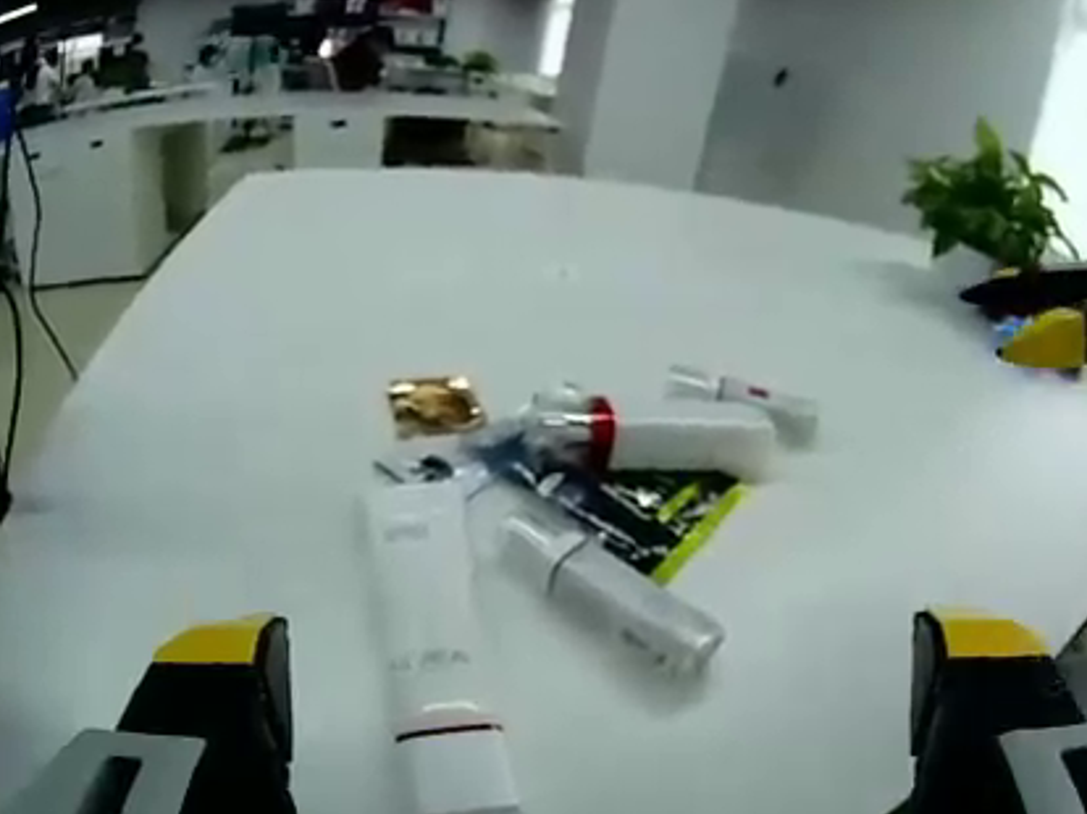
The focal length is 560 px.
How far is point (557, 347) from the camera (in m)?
0.49
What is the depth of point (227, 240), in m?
0.59
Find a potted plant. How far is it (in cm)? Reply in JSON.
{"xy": [983, 203], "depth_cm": 82.6}
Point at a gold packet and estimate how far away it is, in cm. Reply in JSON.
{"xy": [429, 405], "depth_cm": 38.1}
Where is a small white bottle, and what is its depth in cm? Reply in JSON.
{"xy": [550, 552], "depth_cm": 25.8}
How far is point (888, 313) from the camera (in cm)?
77.5
